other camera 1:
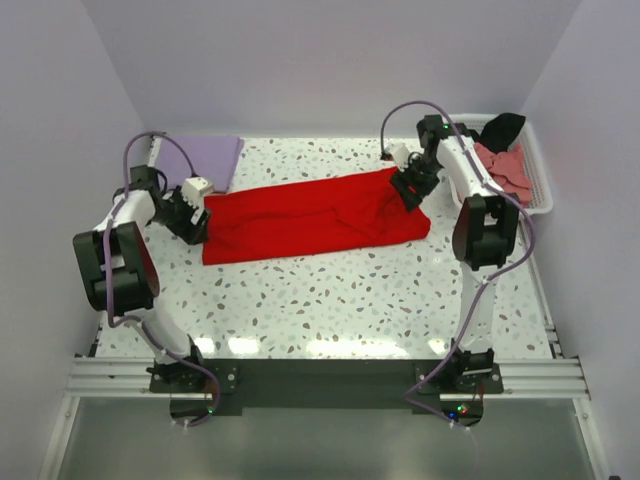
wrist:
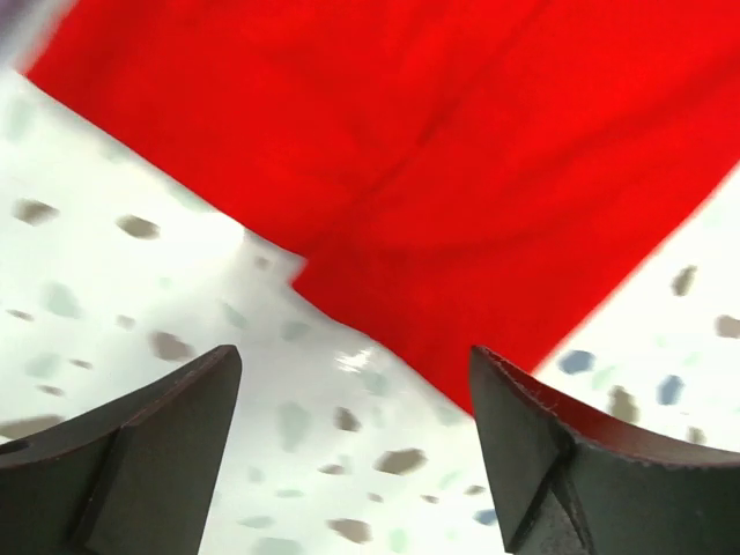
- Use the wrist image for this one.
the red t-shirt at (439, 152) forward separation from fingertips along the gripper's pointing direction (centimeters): 7.4
